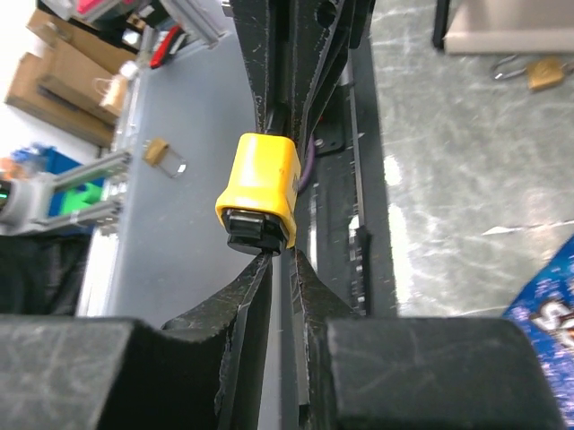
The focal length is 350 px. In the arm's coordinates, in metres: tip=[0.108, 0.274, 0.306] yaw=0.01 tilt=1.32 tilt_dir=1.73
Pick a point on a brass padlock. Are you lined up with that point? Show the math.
Brass padlock: at (544, 73)
Going straight down, the gripper lands at: (280, 256)
Offset right in the picture ≈ 0.174 m
Offset up in the picture ≈ 0.265 m
Picture right, in the arm's axes = (cos(yaw), sin(yaw)) = (cos(0.01), sin(0.01)) = (1.000, 0.010)
Picture up, in the arm's axes = (-sin(yaw), cos(yaw)) = (-0.010, 1.000)
Move = offset right · picture right + offset up · picture up = 0.174 · (1.000, 0.010) + 0.265 · (-0.010, 1.000) = (0.171, 0.267) m
New position = tip + move = (0.108, 0.274) + (0.171, 0.267) = (0.279, 0.541) m
Length of the move = √(0.171² + 0.267²) = 0.317 m
Lined up (within 0.02 m)? 0.317 ≥ 0.02, so no
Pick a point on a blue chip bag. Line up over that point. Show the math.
Blue chip bag: at (543, 309)
Going straight down, the gripper lands at: (280, 256)
Offset right in the picture ≈ 0.112 m
Offset up in the picture ≈ 0.004 m
Picture right, in the arm's axes = (cos(yaw), sin(yaw)) = (cos(0.01), sin(0.01)) = (1.000, 0.010)
Picture up, in the arm's axes = (-sin(yaw), cos(yaw)) = (-0.010, 1.000)
Move = offset right · picture right + offset up · picture up = 0.112 · (1.000, 0.010) + 0.004 · (-0.010, 1.000) = (0.112, 0.005) m
New position = tip + move = (0.108, 0.274) + (0.112, 0.005) = (0.220, 0.279) m
Length of the move = √(0.112² + 0.005²) = 0.112 m
Lined up before moving (within 0.02 m)? 0.112 ≥ 0.02, so no
